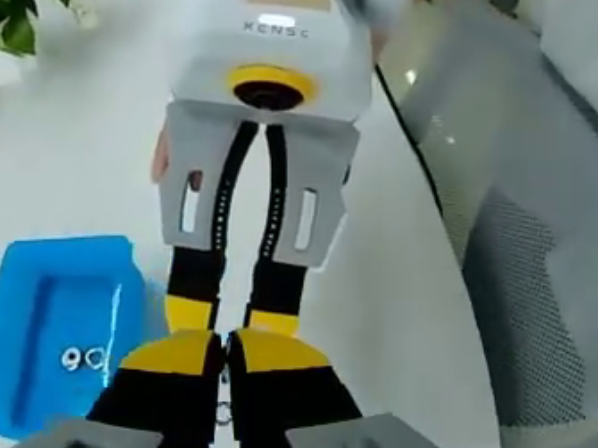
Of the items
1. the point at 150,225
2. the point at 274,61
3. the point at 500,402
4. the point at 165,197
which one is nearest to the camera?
the point at 274,61

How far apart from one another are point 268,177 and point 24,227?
273mm

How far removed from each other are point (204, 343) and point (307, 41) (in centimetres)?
9.4

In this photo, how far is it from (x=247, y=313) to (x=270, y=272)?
2.1 cm

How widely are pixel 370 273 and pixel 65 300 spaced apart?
264mm

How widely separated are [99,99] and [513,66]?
0.53 m

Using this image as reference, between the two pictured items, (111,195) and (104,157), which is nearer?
(111,195)

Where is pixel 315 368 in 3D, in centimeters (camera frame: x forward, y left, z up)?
(9.0, -0.5, -3.6)

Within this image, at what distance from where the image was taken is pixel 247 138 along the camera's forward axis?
0.540 feet

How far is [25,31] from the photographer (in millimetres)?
418

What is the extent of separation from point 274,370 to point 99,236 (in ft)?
0.76

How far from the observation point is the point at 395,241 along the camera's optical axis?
1.067ft

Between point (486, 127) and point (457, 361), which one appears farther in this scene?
point (486, 127)

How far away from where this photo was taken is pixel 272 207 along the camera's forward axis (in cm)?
16.6

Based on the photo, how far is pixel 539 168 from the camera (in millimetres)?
285

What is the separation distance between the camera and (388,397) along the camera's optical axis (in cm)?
24.8

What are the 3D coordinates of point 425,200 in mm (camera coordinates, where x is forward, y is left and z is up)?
(350, -123, 19)

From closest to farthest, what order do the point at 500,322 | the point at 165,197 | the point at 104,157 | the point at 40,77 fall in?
the point at 165,197 → the point at 500,322 → the point at 104,157 → the point at 40,77

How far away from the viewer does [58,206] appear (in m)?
0.35

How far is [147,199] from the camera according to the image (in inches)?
14.01

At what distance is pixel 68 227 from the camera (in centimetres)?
33.2

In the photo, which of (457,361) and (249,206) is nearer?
(457,361)

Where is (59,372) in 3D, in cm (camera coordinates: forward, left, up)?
(24.4, 18.3, -13.0)
